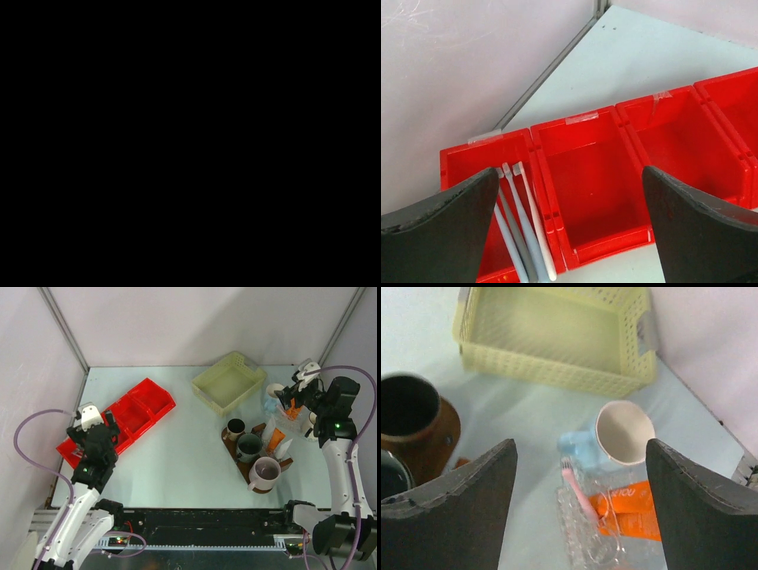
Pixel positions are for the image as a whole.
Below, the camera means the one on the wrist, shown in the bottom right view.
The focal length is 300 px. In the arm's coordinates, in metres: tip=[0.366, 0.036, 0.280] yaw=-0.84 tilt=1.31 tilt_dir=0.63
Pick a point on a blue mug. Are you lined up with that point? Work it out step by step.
Blue mug: pixel (621, 433)
Spot straight below the gripper: (506, 500)
Error right in the picture ~ 0.137 m
Error up in the picture ~ 0.089 m
Picture right, in the arm's axes = (cos(yaw), sin(yaw)) = (cos(-0.84), sin(-0.84)) = (0.667, -0.745)
Picture up, in the arm's axes = (-sin(yaw), cos(yaw)) = (0.745, 0.667)
Move = error right * picture right + error up * picture up = 0.137 * (0.667, -0.745) + 0.089 * (0.745, 0.667) = (0.158, -0.043) m
Goal = tip + move = (0.366, 0.036) + (0.158, -0.043) = (0.524, -0.007) m
Distance to move = sqrt(0.158**2 + (-0.043)**2) = 0.164 m
Lined up (within 0.02 m)? 0.164 >= 0.02, so no
